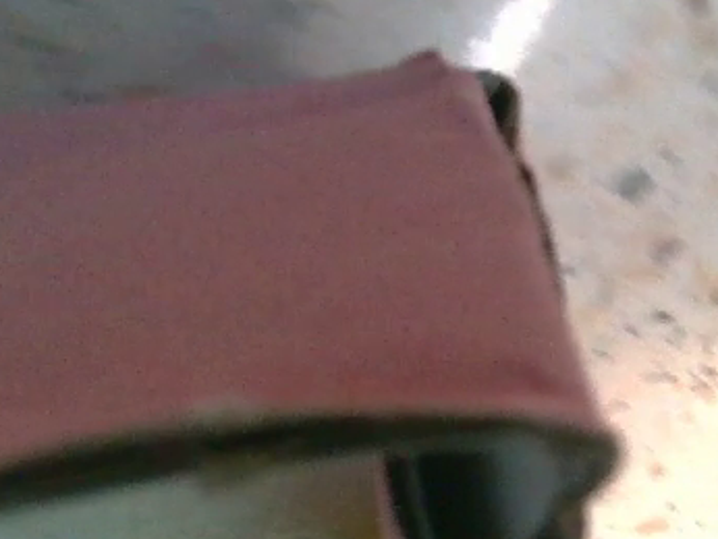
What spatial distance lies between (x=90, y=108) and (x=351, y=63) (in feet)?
0.07

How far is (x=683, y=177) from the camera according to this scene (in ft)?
0.26

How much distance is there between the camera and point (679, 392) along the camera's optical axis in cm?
9.8

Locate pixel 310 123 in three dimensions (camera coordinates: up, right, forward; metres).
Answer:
(0.011, -0.004, 0.063)

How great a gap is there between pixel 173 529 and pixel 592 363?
0.05 m

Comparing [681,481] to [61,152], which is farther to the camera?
[681,481]

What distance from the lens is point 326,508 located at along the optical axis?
96mm

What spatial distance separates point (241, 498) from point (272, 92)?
48 mm

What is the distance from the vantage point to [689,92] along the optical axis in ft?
0.24

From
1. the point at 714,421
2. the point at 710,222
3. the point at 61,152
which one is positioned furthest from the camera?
the point at 714,421

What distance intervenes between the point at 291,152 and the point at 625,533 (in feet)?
0.27

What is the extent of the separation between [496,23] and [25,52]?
36 millimetres

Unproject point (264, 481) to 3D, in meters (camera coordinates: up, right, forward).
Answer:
(-0.024, -0.010, 0.091)

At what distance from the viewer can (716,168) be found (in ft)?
0.26

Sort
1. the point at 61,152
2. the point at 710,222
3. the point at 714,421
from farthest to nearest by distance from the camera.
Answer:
the point at 714,421, the point at 710,222, the point at 61,152

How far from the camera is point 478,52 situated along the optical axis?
67mm

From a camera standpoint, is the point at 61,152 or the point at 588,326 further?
the point at 588,326

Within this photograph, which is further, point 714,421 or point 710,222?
point 714,421

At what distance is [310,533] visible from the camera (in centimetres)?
9.8

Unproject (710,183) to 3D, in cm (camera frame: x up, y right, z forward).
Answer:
(0.9, 3.6, 8.0)

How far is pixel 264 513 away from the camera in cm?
9.4

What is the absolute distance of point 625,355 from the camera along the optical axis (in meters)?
0.09
